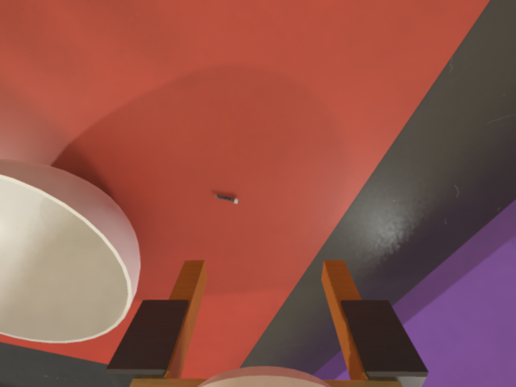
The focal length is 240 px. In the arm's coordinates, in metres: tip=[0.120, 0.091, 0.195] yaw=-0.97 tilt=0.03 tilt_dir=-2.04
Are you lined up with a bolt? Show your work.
Bolt: at (228, 198)
Going straight down, the gripper lands at: (261, 188)
Gap right in the image ~ -0.034 m
Gap up in the image ~ -0.008 m
Image right, in the arm's axes = (cos(yaw), sin(yaw)) = (cos(-0.97), sin(-0.97)) = (0.565, -0.825)
Image up, in the arm's axes = (-sin(yaw), cos(yaw)) = (0.825, 0.565)
Move = gap right * image right + gap up * image up = -0.034 * (0.565, -0.825) + (-0.008) * (0.825, 0.565) = (-0.026, 0.024) m
New position = tip + move = (0.120, 0.091) + (-0.026, 0.024) = (0.094, 0.115) m
Length of the move = sqrt((-0.026)**2 + 0.024**2) = 0.035 m
Lined up (within 0.02 m)? 0.035 >= 0.02, so no
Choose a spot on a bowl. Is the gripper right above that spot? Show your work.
Bowl: at (61, 256)
Going straight down, the gripper lands at: (261, 188)
Gap right in the image ~ -0.222 m
Gap up in the image ~ -0.076 m
Image right, in the arm's axes = (cos(yaw), sin(yaw)) = (cos(-0.97), sin(-0.97)) = (0.565, -0.825)
Image up, in the arm's axes = (-sin(yaw), cos(yaw)) = (0.825, 0.565)
Move = gap right * image right + gap up * image up = -0.222 * (0.565, -0.825) + (-0.076) * (0.825, 0.565) = (-0.188, 0.140) m
New position = tip + move = (0.120, 0.091) + (-0.188, 0.140) = (-0.068, 0.231) m
Length of the move = sqrt((-0.188)**2 + 0.140**2) = 0.234 m
Lined up (within 0.02 m)? 0.234 >= 0.02, so no
